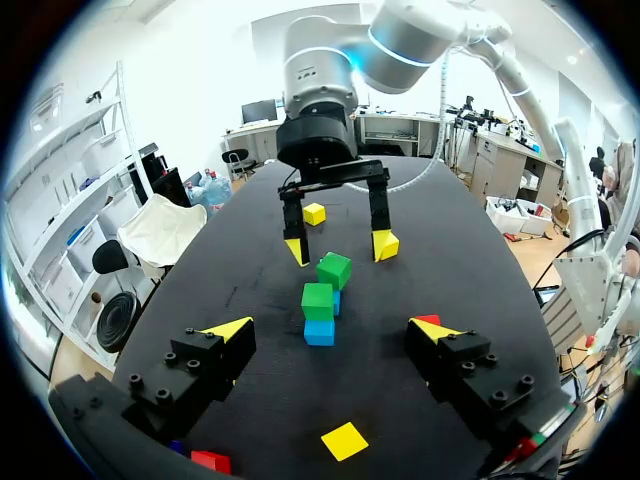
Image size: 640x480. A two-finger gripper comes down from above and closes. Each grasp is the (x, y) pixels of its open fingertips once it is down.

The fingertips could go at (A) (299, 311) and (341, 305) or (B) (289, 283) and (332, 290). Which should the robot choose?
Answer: A

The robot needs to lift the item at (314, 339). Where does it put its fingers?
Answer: [[297, 316], [345, 316]]

